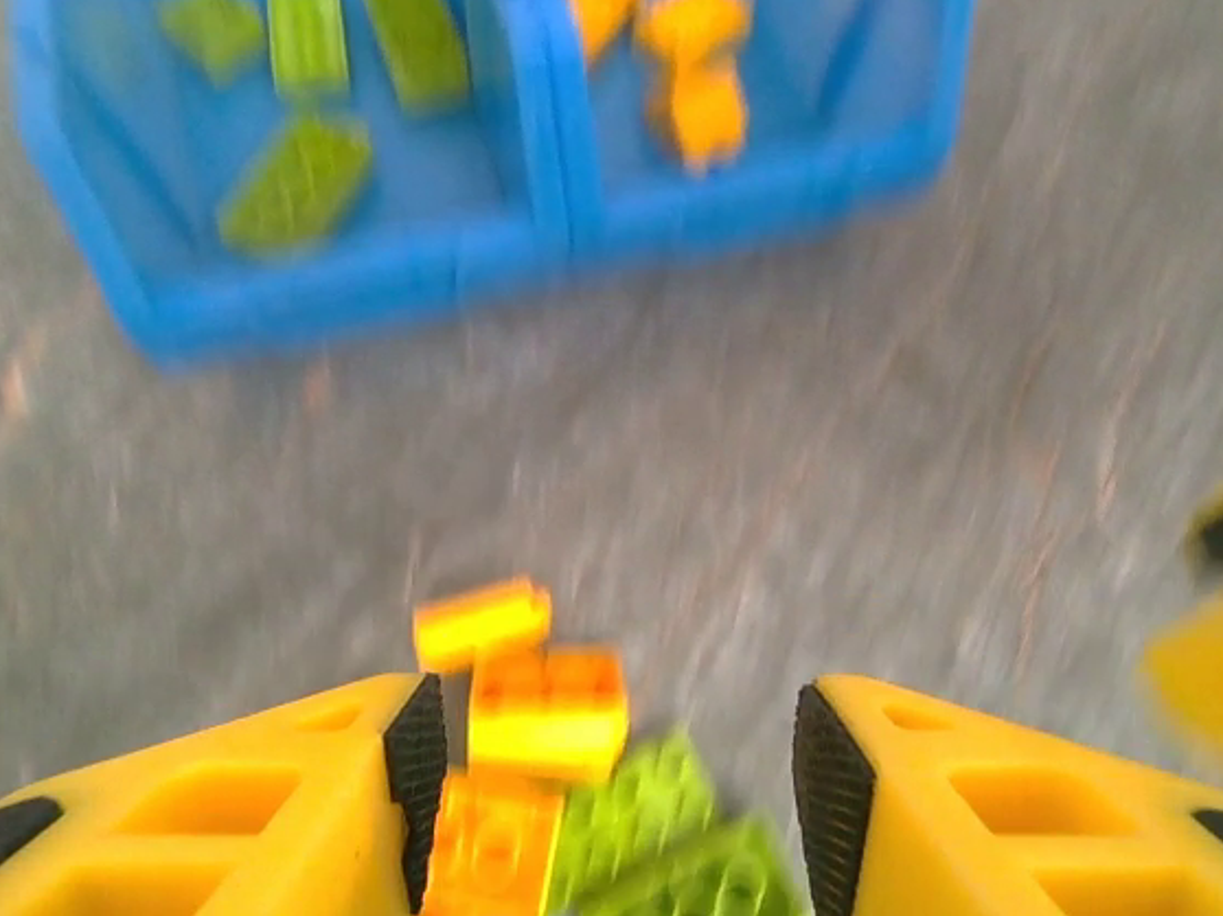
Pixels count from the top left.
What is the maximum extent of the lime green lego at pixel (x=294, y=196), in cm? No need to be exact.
7 centimetres

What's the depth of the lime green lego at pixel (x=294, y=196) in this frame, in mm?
338 millimetres

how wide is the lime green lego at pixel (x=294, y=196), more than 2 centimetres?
yes

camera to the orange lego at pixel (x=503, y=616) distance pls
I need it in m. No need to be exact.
0.27 metres

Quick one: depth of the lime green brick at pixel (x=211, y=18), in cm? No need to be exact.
37 centimetres

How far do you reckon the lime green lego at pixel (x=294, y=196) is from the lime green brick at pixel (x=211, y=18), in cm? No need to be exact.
10 centimetres

